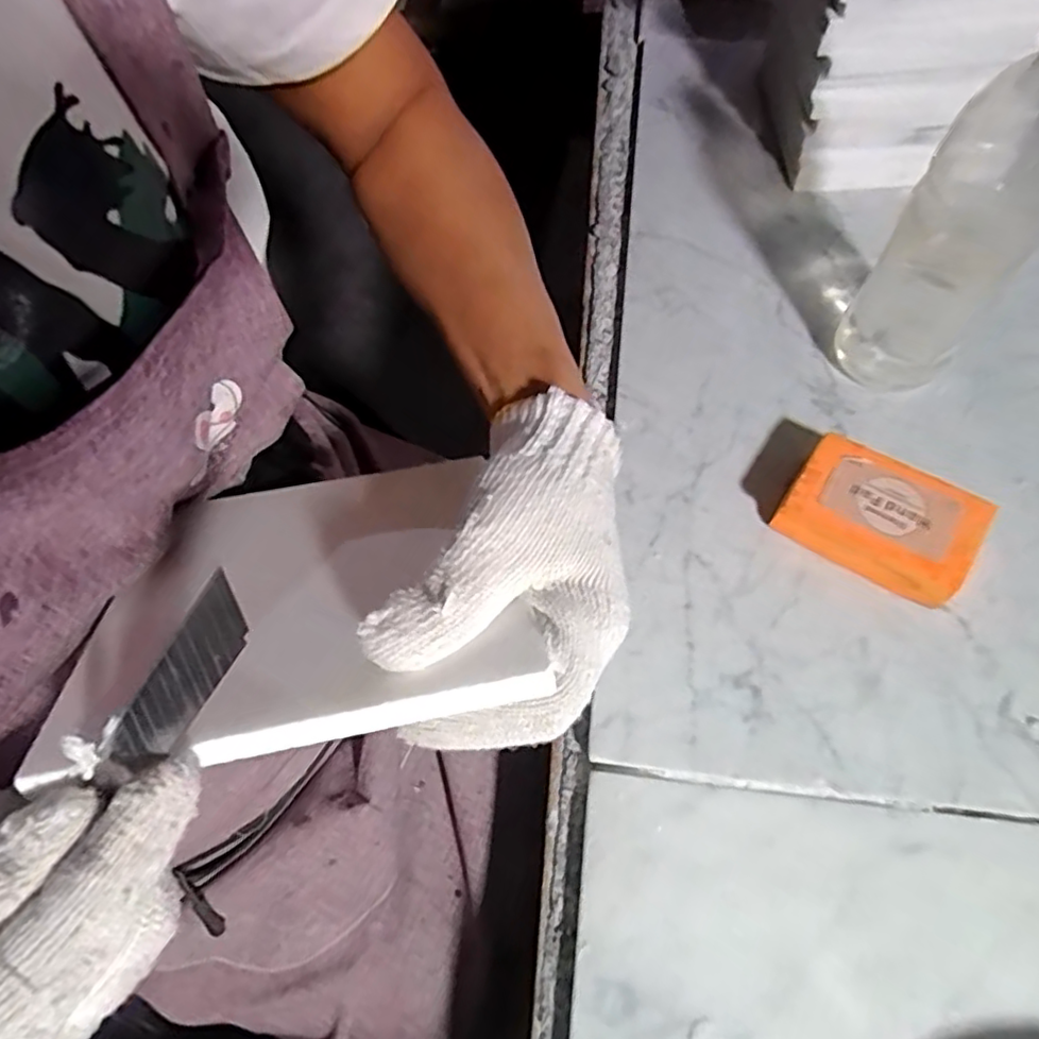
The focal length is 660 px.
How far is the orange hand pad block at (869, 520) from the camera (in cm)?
35.6
